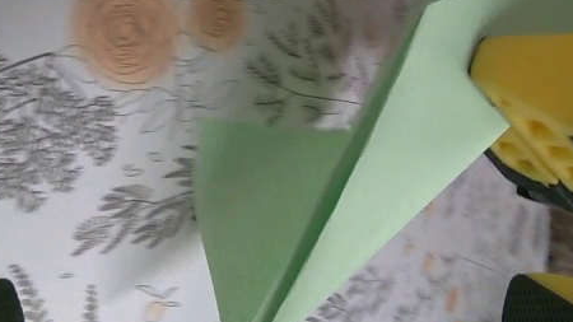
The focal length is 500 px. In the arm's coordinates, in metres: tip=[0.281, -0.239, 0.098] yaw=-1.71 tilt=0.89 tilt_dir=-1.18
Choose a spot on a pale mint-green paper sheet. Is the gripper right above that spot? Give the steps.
Pale mint-green paper sheet: at (353, 187)
Going straight down, the gripper lands at: (55, 222)
Gap right in the picture: about 0.063 m
Gap up in the picture: about 0.010 m
Picture right, in the arm's axes = (cos(yaw), sin(yaw)) = (cos(-1.71), sin(-1.71)) = (-0.139, -0.990)
Picture up, in the arm's axes = (-sin(yaw), cos(yaw)) = (0.990, -0.139)
Move = gap right * picture right + gap up * picture up = 0.063 * (-0.139, -0.990) + 0.010 * (0.990, -0.139) = (0.001, -0.064) m
Goal = tip + move = (0.281, -0.239) + (0.001, -0.064) = (0.282, -0.303) m
Length of the move = sqrt(0.001^2 + (-0.064)^2) = 0.064 m
Lined up (within 0.02 m)? 0.064 >= 0.02, so no
